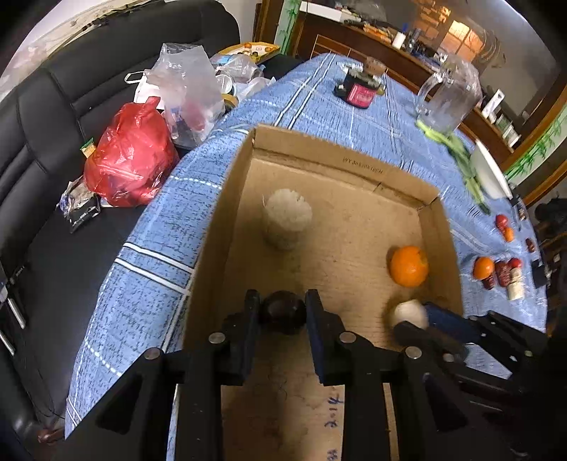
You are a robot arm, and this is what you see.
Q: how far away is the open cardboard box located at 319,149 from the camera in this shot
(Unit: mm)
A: 169 millimeters
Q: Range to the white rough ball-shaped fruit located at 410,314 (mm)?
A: 140 millimeters
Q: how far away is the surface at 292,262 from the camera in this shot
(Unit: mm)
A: 153 millimeters
